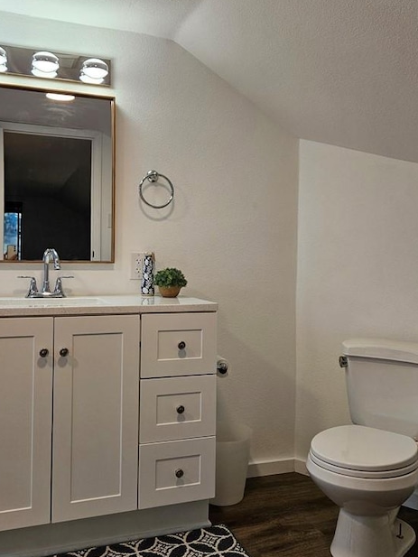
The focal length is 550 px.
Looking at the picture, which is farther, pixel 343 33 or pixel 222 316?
pixel 222 316

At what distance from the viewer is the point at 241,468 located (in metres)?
2.52

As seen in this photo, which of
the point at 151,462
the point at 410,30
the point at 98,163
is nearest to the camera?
the point at 410,30

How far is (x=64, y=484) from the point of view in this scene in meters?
2.05

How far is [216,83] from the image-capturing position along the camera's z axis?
9.14 feet

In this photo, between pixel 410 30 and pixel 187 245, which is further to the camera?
pixel 187 245

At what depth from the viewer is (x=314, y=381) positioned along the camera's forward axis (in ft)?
9.48

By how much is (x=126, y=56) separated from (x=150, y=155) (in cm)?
48

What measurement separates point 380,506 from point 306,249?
1.42 metres

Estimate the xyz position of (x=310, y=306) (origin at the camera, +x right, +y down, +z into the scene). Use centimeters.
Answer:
(54, 15, 292)

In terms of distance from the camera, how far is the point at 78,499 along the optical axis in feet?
6.80

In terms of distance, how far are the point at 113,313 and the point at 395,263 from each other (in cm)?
133

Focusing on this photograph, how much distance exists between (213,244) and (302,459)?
4.11 feet

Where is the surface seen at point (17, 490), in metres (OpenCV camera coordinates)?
(-0.70, 0.77, 1.99)

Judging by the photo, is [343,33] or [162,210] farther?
[162,210]

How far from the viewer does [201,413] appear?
89.6 inches

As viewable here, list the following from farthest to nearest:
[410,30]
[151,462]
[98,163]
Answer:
[98,163]
[151,462]
[410,30]

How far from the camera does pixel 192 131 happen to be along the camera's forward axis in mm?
2752

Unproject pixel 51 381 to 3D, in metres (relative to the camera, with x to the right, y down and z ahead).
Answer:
(-0.59, 0.38, 2.04)

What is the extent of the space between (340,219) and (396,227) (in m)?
0.31

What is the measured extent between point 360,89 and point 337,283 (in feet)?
3.25

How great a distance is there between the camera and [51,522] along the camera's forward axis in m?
2.03

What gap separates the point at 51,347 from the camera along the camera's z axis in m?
2.04
